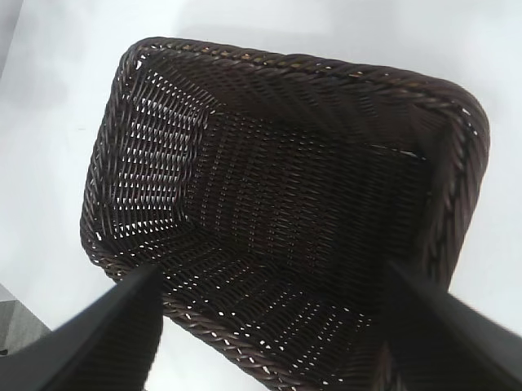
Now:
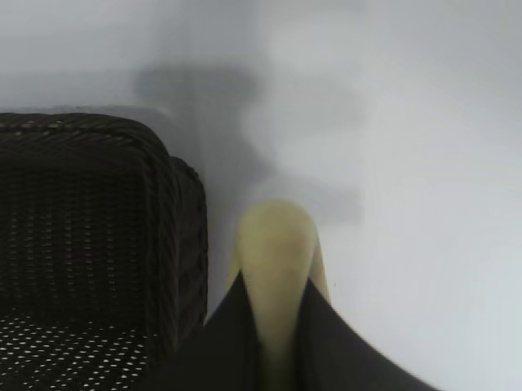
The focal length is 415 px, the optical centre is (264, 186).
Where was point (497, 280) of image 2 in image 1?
out of view
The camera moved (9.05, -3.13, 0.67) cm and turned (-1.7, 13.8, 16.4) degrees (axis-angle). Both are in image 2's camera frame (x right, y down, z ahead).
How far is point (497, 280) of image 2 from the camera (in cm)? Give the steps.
Match in image 1: out of view, so can't triangulate
Estimated depth ≈ 26.0 cm
